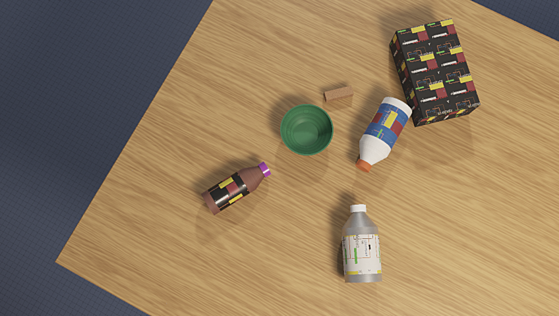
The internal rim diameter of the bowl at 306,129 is 0.100 m.
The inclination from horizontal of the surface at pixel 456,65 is 0 degrees.
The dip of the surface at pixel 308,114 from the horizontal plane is 47 degrees.
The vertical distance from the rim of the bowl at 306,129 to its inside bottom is 0.035 m.
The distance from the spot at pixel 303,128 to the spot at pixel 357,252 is 0.277 m.
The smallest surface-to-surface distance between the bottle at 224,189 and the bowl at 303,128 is 0.054 m.
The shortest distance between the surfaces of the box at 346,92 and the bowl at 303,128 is 0.032 m.
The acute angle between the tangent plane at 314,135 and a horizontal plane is 1 degree.
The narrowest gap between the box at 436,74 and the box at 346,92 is 0.106 m.
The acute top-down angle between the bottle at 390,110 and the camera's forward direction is 29 degrees.
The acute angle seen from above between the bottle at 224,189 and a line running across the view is 32 degrees.
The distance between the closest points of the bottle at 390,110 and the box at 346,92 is 0.059 m.
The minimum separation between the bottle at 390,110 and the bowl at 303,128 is 0.054 m.
